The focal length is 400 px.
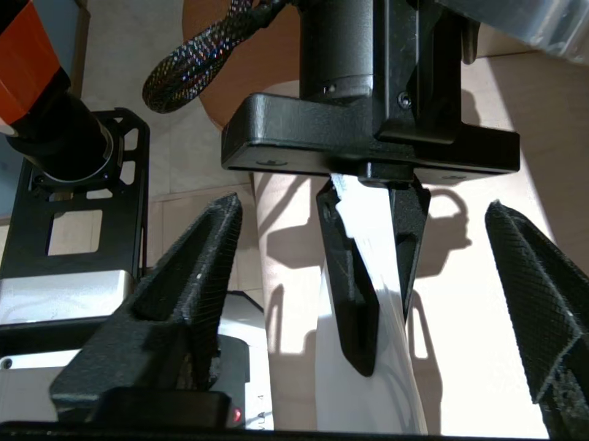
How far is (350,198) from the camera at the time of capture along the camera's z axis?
14.4cm

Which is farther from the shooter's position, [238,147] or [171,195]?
[171,195]

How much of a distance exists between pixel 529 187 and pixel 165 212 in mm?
1129

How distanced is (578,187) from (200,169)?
1.15m

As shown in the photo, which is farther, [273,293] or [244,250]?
[244,250]

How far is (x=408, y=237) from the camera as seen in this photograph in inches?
5.81

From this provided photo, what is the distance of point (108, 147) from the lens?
52.5cm

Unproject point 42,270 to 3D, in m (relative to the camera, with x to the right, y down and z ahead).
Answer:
(-0.289, 0.058, 0.483)

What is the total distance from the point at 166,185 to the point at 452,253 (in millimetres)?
1153

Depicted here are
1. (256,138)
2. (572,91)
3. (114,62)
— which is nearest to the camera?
(256,138)

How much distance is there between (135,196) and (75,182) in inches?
2.81

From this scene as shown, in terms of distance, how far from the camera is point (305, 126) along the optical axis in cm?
12.3

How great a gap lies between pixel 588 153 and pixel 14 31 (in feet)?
1.54

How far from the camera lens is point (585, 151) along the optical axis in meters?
0.29

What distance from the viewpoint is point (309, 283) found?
27.9 centimetres

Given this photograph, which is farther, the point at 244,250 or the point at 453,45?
the point at 244,250

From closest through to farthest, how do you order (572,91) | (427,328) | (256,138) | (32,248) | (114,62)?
(256,138) < (427,328) < (572,91) < (32,248) < (114,62)

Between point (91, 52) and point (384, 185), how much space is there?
179.9 cm

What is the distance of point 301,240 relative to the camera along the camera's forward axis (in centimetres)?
29.2

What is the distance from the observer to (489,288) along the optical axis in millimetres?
264

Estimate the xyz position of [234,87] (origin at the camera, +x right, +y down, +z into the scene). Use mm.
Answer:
(-108, -244, 738)

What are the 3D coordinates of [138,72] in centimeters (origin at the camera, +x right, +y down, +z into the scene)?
(-57.5, -55.2, 153.1)

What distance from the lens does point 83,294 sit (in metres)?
0.47
